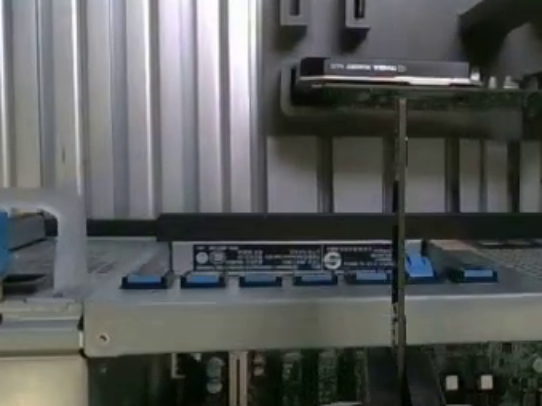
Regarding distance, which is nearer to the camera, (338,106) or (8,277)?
(8,277)

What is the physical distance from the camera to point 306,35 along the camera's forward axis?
1.199ft

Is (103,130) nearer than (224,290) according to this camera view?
No

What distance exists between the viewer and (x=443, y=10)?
36.6cm

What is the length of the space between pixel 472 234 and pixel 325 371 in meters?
0.12

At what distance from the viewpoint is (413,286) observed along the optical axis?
226mm

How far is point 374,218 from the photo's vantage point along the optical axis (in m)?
0.36

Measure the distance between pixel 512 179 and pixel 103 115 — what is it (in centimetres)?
24.9

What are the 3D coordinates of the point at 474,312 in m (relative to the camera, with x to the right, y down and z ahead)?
(0.070, 0.038, 0.210)

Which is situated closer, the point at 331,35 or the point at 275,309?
the point at 275,309

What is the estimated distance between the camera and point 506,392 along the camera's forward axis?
0.37 metres

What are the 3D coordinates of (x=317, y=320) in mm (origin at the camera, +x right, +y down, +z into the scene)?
(16, 39, 208)

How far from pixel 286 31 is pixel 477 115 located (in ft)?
0.41

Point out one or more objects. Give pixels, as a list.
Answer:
- ram (400, 267)

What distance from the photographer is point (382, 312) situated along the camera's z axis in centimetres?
20.9

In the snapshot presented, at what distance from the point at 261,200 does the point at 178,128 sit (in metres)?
0.06

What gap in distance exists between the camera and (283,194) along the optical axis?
37.6 centimetres

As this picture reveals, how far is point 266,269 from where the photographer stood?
362 millimetres
